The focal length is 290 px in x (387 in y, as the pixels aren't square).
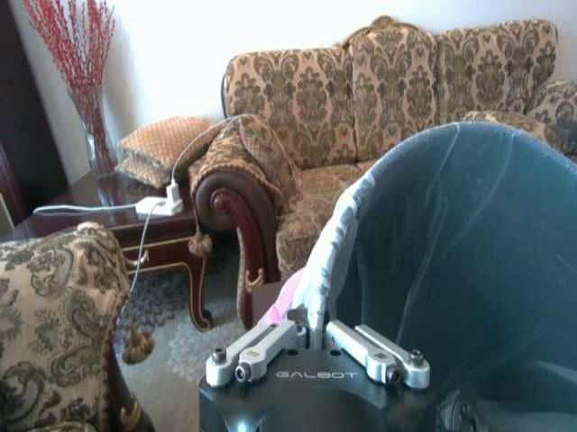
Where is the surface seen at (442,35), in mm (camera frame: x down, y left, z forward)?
(-851, -933, 1802)

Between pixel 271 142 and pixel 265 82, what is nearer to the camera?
pixel 271 142

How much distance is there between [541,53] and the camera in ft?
5.868

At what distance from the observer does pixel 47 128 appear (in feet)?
6.094

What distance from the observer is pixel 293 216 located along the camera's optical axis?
4.345 ft

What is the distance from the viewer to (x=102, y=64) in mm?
1740

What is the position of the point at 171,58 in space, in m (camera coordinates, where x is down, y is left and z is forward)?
(-0.768, 0.762, 1.862)

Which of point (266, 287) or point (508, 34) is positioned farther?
point (508, 34)

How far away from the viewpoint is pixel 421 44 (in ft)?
5.754

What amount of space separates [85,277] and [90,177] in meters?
1.344

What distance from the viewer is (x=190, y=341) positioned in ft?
4.838

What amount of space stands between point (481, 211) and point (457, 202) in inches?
0.82

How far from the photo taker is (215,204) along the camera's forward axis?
121.0cm

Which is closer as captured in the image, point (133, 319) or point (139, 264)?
point (139, 264)

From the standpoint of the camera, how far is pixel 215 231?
1.296 m

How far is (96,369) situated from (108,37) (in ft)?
5.421

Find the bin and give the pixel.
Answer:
(469, 269)

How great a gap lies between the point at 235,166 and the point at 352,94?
0.905m
